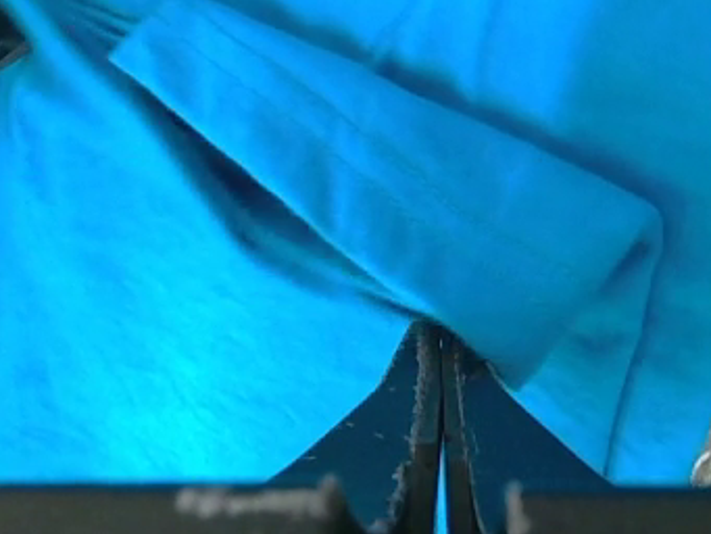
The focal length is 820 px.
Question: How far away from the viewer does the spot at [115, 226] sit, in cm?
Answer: Approximately 20.6 centimeters.

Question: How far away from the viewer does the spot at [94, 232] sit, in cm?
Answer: Approximately 21.2 centimeters.

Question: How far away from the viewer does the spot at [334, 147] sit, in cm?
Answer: Approximately 15.4 centimeters.

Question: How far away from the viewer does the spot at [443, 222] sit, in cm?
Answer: Approximately 14.7 centimeters.

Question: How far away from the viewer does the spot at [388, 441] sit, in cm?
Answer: Approximately 9.2 centimeters.

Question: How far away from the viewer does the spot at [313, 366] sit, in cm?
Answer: Approximately 18.7 centimeters.

